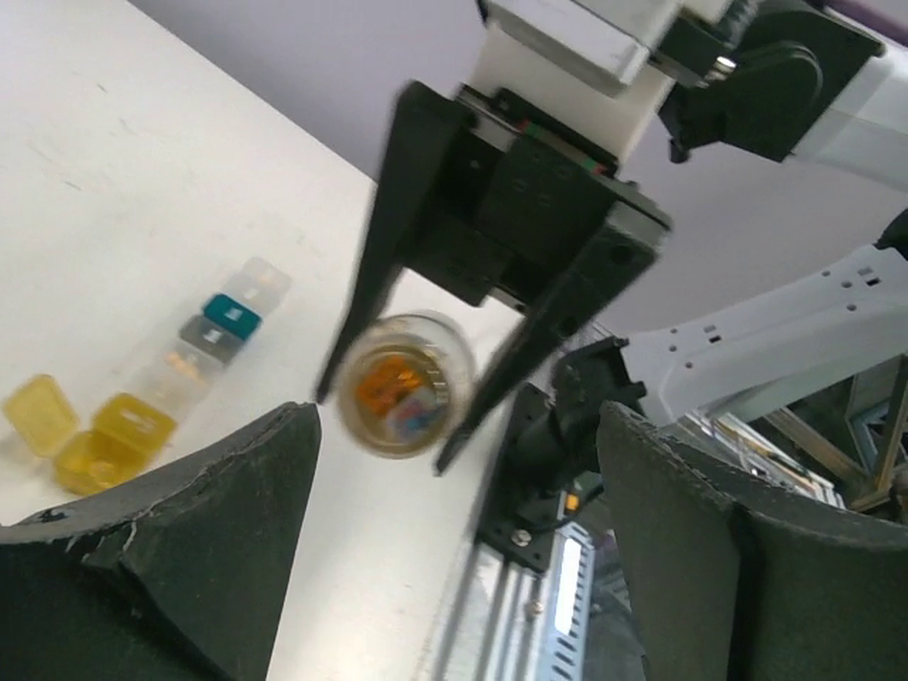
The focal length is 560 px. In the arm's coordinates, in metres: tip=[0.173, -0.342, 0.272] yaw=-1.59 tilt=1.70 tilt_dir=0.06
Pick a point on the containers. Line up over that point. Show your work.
Containers: at (183, 362)
Where the gripper would land: (218, 680)
Error right in the picture: about -0.088 m
Error up in the picture: about 0.171 m
Picture right, in the arm's axes = (cos(yaw), sin(yaw)) = (cos(-1.59), sin(-1.59)) = (-0.019, -1.000)
Picture up, in the arm's axes = (-sin(yaw), cos(yaw)) = (1.000, -0.019)
Move = error right * picture right + error up * picture up = -0.088 * (-0.019, -1.000) + 0.171 * (1.000, -0.019) = (0.173, 0.085) m
Target = tip + move = (0.173, -0.342) + (0.173, 0.085) = (0.346, -0.257) m
Distance to move = sqrt(0.173^2 + 0.085^2) = 0.193 m
Already lined up (within 0.02 m)? 0.193 >= 0.02, so no
